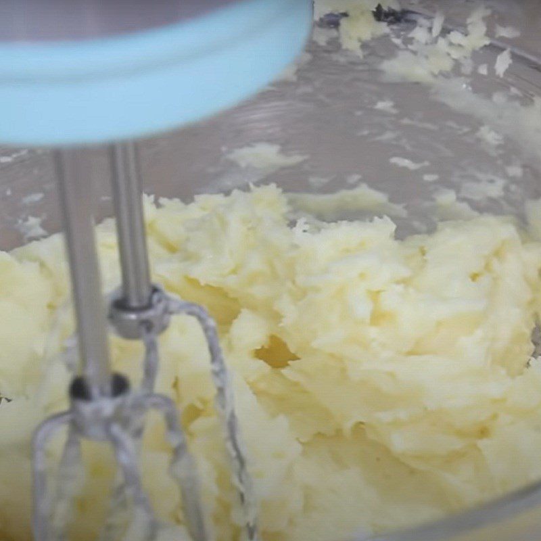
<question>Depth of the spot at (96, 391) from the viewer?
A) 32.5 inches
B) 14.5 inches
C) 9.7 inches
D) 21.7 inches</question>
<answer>B)</answer>
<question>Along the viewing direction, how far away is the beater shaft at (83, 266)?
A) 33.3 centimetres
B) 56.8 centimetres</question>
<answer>A)</answer>
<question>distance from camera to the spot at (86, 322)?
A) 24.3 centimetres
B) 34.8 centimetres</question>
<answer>B)</answer>
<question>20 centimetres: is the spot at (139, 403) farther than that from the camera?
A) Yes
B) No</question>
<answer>A)</answer>
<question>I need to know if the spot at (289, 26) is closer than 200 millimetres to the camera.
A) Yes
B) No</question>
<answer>B)</answer>
